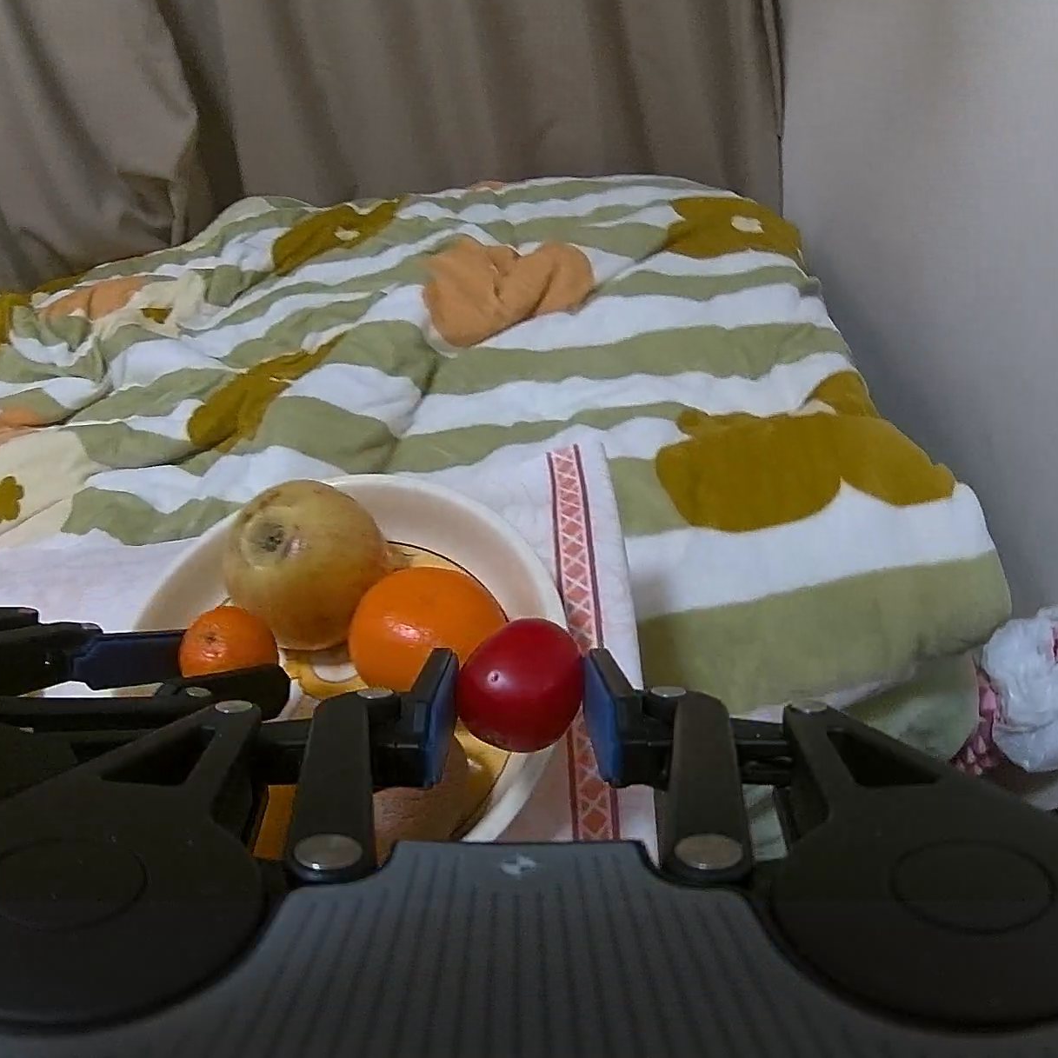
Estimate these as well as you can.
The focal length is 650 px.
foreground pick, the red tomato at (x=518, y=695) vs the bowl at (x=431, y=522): The red tomato
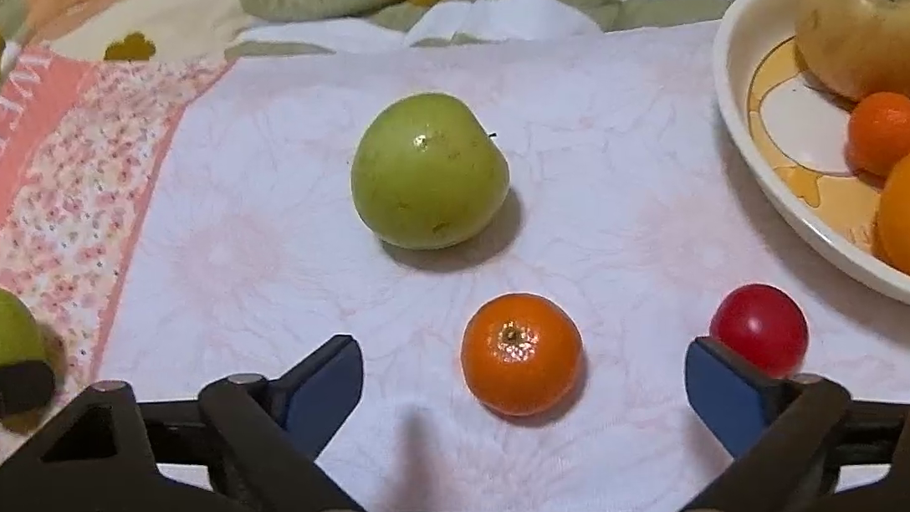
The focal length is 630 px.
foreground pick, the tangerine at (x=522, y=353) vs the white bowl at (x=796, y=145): The tangerine
